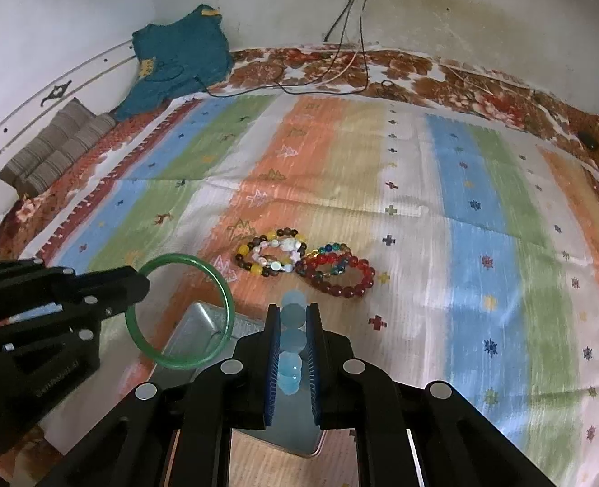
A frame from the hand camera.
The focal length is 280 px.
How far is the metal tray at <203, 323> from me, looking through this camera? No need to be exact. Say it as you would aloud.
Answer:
twenty-four centimetres
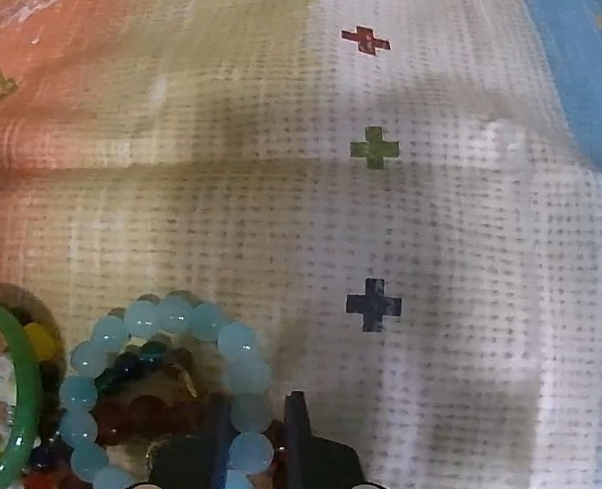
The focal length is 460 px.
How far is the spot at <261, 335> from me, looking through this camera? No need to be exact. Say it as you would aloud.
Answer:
thirteen centimetres
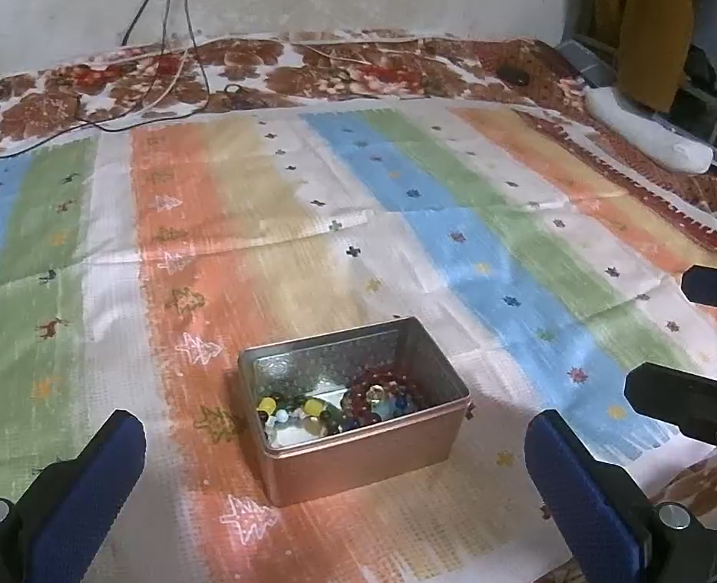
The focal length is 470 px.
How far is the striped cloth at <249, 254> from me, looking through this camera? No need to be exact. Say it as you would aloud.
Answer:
fifty-one centimetres
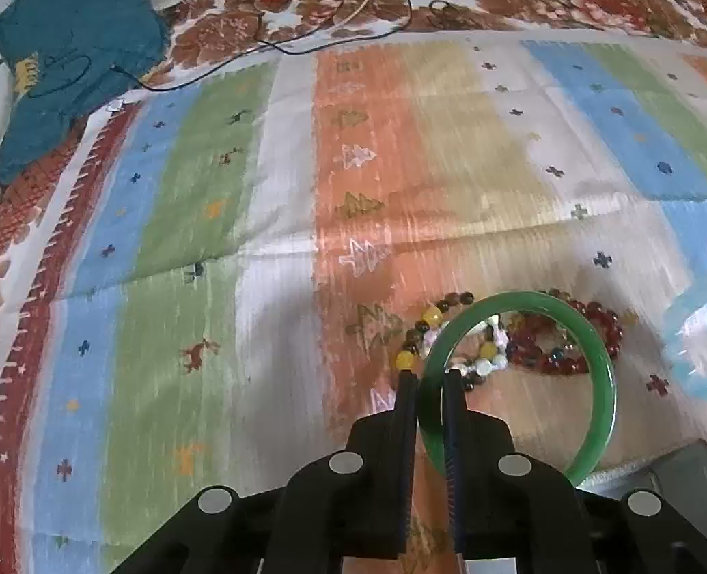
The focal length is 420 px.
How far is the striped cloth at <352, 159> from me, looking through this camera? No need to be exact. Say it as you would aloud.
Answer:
forty-two centimetres
